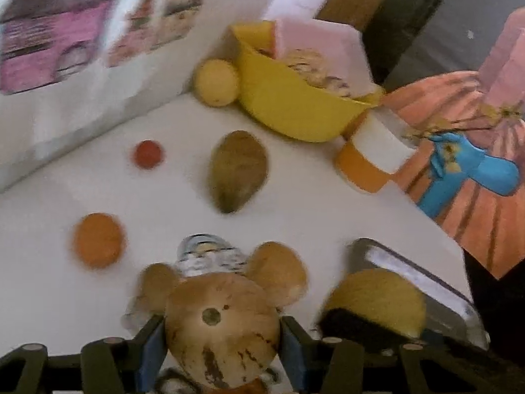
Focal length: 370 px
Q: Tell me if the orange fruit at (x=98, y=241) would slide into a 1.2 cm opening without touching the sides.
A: no
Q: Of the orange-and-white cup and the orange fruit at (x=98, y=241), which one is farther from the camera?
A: orange-and-white cup
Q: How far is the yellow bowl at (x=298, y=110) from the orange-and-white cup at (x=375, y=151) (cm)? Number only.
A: 11.4
